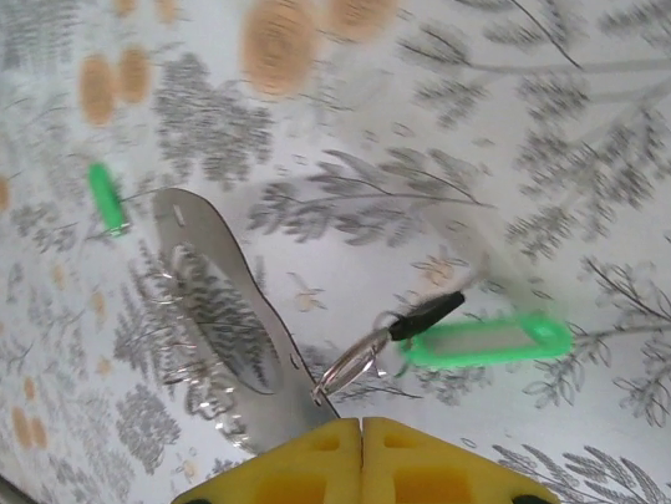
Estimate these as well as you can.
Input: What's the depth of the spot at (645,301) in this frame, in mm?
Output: It's 124 millimeters away.
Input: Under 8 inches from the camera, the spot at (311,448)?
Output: Yes
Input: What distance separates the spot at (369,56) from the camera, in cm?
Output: The camera is 16.9 centimeters from the spot at (369,56).
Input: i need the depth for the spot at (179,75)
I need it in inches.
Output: That's 9.3 inches.
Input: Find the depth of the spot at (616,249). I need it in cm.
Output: I'd say 12.7 centimeters.
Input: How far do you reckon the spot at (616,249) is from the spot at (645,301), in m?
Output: Around 0.015 meters, point to point.
